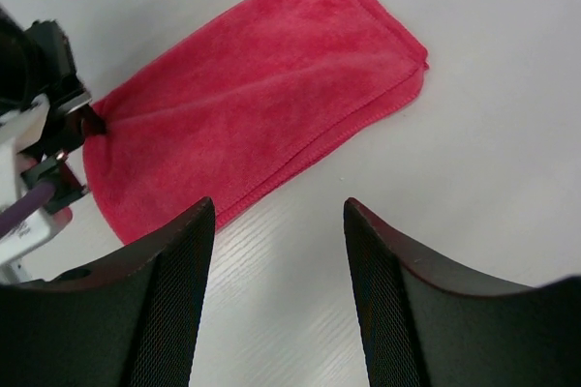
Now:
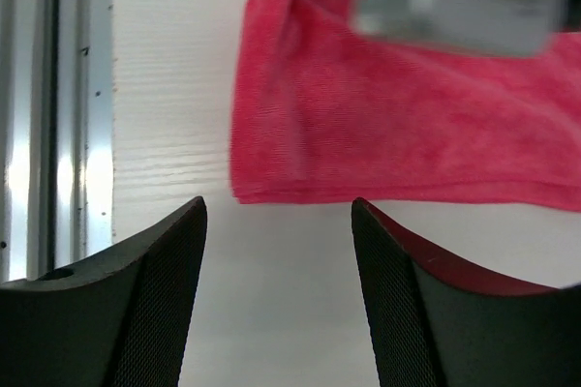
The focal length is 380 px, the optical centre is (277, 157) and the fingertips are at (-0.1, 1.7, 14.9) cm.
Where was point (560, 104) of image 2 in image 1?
[334, 49]
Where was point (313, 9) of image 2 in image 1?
[125, 124]
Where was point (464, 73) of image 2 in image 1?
[250, 80]
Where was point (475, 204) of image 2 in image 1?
[325, 157]
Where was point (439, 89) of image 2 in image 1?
[237, 106]
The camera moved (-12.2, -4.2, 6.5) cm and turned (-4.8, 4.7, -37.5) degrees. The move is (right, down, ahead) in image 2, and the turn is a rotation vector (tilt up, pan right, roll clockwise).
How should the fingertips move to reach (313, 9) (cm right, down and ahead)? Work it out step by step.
Same point in image 1: (125, 124)
Lens distortion: small
Corrected for the turn = (125, 124) rotated by (4.8, -4.7, 37.5) degrees = (152, -9)
Disparity in x = 152 − 313 = -161 px
Pixels from centre = 152 − 277 = -125 px
Depth = (focal length × move right − pixels from centre × move ahead) ÷ disparity = (380 × (-12.2) − (-125) × 6.5) ÷ (-161) = (-4636 − (-812.5)) ÷ (-161) = -3823.5 ÷ (-161) = 23.7 cm
Right of the camera = (x − centre x) × depth ÷ focal length = (313 − 277) × 23.7 ÷ 380 = 2.2 cm
Down from the camera = (y − centre y) × depth ÷ focal length = (9 − 157) × 23.7 ÷ 380 = -9.2 cm
From the fingertips = (right, down, depth) − fingertips = (2.2, -9.2, 23.7) − (-0.1, 1.7, 14.9) = (2.3, -10.9, 8.8) cm
If I closed now, would that point be between the fingertips? no
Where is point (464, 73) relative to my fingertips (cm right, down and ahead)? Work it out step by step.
Same point in image 1: (250, 80)
Lens distortion: small
Corrected for the turn = (250, 80) rotated by (4.8, -4.7, 37.5) degrees = (284, 38)
Disparity in x = 284 − 464 = -180 px
Pixels from centre = 284 − 277 = 7 px
Depth = (focal length × move right − pixels from centre × move ahead) ÷ disparity = (380 × (-12.2) − 7 × 6.5) ÷ (-180) = (-4636 − 45.5) ÷ (-180) = -4681.5 ÷ (-180) = 26.0 cm
Right of the camera ≈ 13.0 cm
Down from the camera ≈ -5.9 cm
From the fingertips = (right, down, depth) − fingertips = (13.0, -5.9, 26.0) − (-0.1, 1.7, 14.9) = (13.1, -7.6, 11.1) cm
If I closed now, would that point be between the fingertips? no
